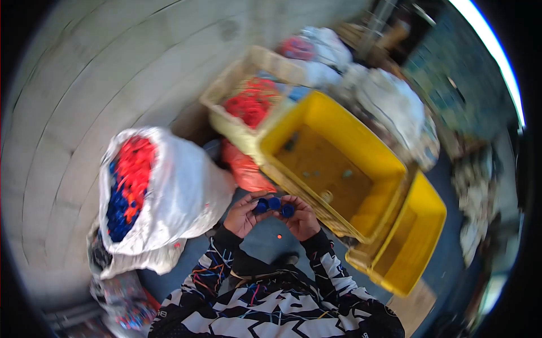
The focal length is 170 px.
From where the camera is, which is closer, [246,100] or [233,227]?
[233,227]

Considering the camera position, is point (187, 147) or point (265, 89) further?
point (265, 89)

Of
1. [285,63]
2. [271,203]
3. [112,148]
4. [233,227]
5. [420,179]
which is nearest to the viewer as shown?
[233,227]

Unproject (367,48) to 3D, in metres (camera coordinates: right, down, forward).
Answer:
(1.547, -1.859, 1.793)

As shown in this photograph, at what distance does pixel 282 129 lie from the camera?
71.6 centimetres

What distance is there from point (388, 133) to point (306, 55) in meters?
0.960

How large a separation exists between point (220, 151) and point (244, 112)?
474 mm

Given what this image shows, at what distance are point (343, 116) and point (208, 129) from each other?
92.3 centimetres

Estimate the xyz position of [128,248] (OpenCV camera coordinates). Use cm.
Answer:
(-52.7, 30.3, 45.9)

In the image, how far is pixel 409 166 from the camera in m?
0.811

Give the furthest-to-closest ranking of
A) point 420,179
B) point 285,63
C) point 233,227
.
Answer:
point 285,63 > point 420,179 > point 233,227

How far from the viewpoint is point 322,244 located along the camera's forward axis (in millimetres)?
387

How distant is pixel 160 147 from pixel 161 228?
0.299m

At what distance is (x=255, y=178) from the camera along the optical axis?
128.4 centimetres

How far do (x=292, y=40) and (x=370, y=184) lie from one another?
1.330 m

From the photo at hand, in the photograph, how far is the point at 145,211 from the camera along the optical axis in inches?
18.62

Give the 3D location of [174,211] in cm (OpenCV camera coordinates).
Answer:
(-34.5, 15.9, 57.8)

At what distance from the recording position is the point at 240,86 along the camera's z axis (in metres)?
0.983

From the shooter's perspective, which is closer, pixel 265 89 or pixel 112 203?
pixel 112 203

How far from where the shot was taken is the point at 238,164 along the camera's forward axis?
4.024 feet

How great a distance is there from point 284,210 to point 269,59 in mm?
930

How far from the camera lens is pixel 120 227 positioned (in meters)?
0.504

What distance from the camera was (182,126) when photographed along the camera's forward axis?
99.3cm
